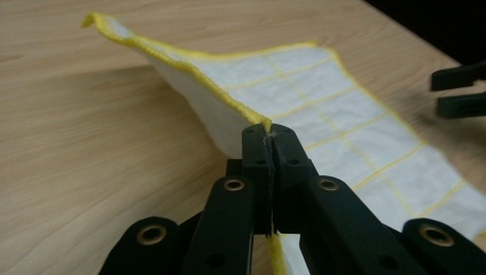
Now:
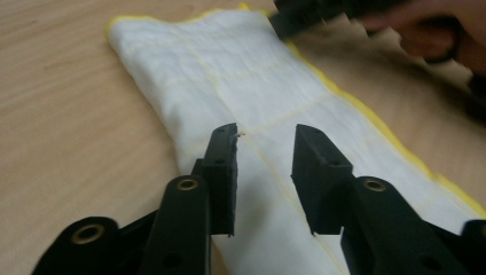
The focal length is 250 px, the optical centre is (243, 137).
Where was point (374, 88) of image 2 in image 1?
[435, 135]
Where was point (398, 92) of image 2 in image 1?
[454, 142]
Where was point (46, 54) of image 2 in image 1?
[213, 51]
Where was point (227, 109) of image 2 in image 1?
[333, 119]
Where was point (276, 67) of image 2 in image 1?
[365, 100]
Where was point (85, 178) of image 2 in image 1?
hidden
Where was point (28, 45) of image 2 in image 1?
[202, 42]
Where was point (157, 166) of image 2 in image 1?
hidden
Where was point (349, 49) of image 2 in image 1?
[417, 103]
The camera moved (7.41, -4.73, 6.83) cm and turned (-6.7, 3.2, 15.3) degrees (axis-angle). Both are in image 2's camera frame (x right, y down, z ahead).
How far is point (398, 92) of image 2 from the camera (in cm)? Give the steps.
In image 1: (454, 142)
Lens distortion: small
Corrected for the turn = (454, 142) rotated by (6.7, -3.2, -15.3) degrees = (425, 61)
Parallax in y = 61 - 92 = -31 px
Pixels from centre = 61 - 137 = -76 px
Depth = (focal length · move down - pixels from centre · move ahead) / parallax = (250 · (-4.73) - (-76) · 6.83) / (-31) = (-1182.5 - (-519.08)) / (-31) = -663.42 / (-31) = 21.4 cm
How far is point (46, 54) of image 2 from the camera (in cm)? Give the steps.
In image 1: (213, 51)
Lens distortion: small
Corrected for the turn = (213, 51) rotated by (6.7, -3.2, -15.3) degrees = (170, 30)
Parallax in x = 170 - 46 = 124 px
Pixels from centre = 170 - 243 = -73 px
Depth = (focal length · move right - pixels from centre · move ahead) / parallax = (250 · 7.41 - (-73) · 6.83) / 124 = (1852.5 - (-498.59)) / 124 = 2351.09 / 124 = 19.0 cm
